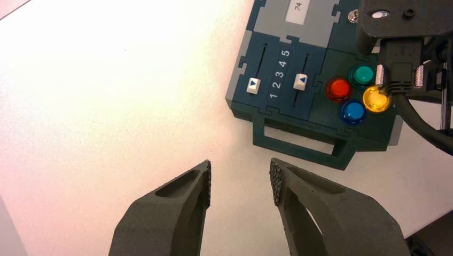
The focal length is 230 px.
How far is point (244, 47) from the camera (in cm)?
30.7
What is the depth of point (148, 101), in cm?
40.3
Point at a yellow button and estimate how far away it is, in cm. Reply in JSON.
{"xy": [376, 101], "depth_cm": 27.4}
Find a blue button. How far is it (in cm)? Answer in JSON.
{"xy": [353, 111], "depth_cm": 27.5}
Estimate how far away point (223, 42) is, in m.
0.40
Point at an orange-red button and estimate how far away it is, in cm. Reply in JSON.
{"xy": [338, 88], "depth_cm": 27.9}
